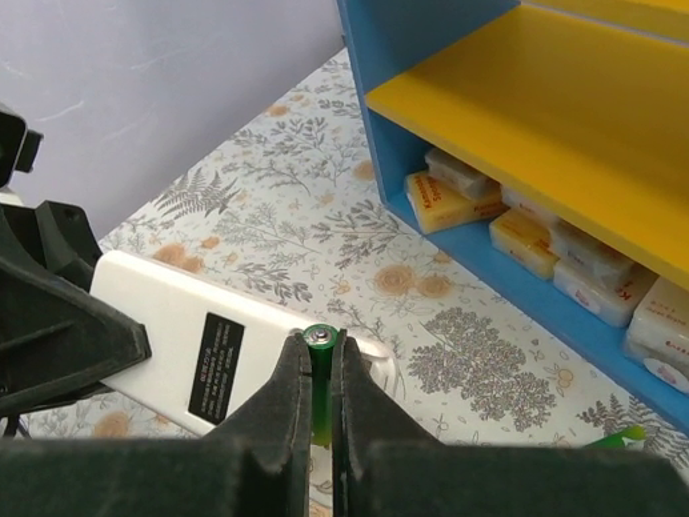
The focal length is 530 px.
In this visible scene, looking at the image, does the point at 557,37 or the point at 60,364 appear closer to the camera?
the point at 60,364

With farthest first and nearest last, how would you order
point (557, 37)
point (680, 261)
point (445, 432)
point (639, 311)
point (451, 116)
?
point (557, 37)
point (451, 116)
point (445, 432)
point (639, 311)
point (680, 261)

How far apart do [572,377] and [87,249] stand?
358mm

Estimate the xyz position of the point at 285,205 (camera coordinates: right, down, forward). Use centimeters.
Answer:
(-7.1, -6.3, 63.4)

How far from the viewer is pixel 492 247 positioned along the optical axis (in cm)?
50.3

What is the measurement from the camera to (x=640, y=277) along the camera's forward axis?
0.408 meters

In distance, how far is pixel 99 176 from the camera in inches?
26.74

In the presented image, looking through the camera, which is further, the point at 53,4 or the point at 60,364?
the point at 53,4

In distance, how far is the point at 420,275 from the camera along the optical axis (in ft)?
1.694

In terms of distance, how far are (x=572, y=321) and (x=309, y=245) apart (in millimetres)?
277

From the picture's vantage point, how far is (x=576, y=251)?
16.42 inches

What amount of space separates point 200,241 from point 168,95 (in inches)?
9.15

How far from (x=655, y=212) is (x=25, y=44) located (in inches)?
24.47

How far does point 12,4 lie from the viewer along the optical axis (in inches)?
21.39

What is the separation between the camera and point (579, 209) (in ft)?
1.105

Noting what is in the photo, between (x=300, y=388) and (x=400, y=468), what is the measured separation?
72 mm

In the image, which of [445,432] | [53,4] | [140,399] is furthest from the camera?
[53,4]

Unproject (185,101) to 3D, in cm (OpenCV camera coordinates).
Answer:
(-22.4, -22.1, 74.1)

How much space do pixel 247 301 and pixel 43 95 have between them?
561mm

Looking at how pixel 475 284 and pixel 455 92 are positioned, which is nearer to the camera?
pixel 455 92

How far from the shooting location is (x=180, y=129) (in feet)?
2.456

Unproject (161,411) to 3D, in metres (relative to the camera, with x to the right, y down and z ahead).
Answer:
(-0.067, 0.056, 0.187)

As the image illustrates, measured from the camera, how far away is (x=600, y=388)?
401 millimetres
